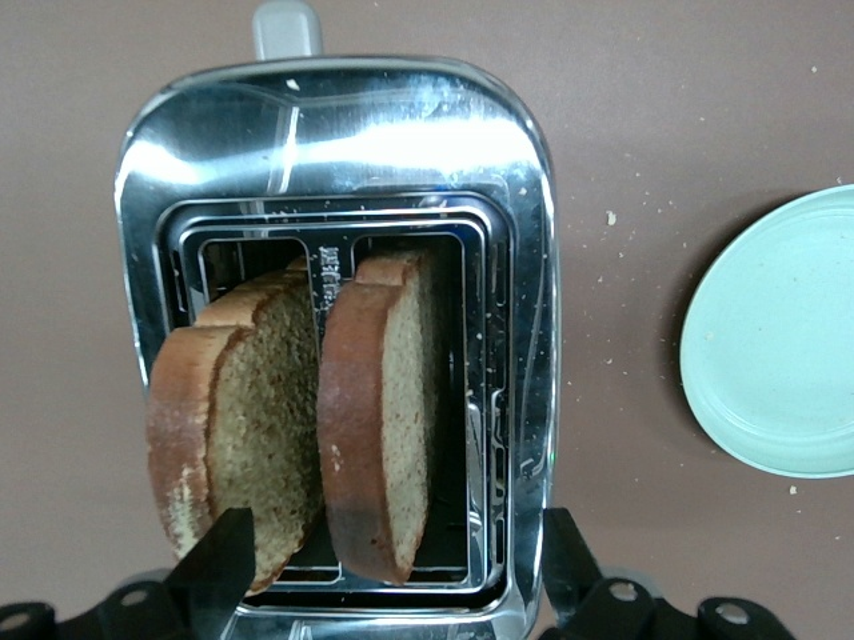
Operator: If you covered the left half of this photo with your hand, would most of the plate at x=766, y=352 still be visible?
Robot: yes
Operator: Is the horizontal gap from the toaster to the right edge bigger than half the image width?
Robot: yes
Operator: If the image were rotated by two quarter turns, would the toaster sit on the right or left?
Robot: right
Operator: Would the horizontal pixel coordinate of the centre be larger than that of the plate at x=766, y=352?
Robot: no
